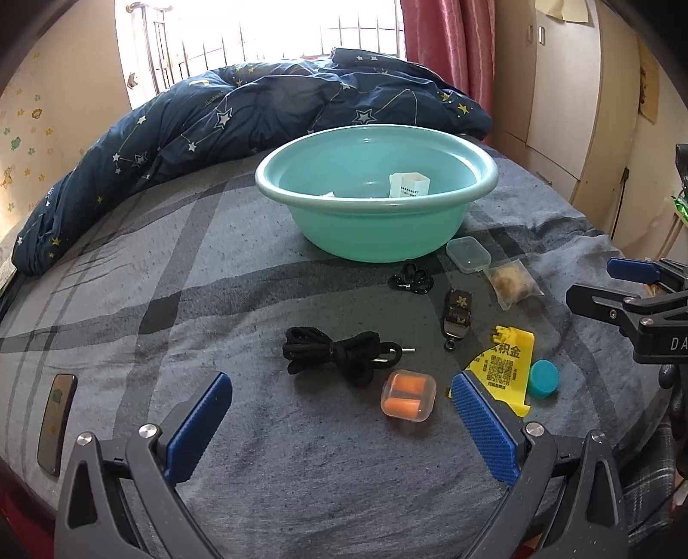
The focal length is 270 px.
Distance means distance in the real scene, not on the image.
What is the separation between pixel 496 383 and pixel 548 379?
0.049 m

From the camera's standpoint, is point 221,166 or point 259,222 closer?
point 259,222

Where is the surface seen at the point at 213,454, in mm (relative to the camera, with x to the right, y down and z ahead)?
(-93, 115, 153)

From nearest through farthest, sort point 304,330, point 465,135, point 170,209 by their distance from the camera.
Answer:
1. point 304,330
2. point 170,209
3. point 465,135

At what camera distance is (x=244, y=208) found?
38.0 cm

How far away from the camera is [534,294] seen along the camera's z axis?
22.1 centimetres

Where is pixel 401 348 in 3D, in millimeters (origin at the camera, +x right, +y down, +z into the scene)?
(49, 40, 200)

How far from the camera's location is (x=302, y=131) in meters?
0.556

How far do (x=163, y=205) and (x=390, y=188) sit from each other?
1.567 ft

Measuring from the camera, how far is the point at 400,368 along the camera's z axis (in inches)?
7.61

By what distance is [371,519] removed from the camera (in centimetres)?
12.1

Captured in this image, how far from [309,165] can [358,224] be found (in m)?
0.188

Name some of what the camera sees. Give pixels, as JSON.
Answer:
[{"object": "tangled black cord", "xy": [339, 350]}]

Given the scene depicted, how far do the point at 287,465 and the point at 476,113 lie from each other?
82.2 cm

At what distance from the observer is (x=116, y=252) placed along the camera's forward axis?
375 millimetres

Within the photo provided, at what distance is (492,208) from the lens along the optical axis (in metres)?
0.330

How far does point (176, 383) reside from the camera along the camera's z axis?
7.61 inches

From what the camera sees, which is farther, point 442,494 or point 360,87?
point 360,87
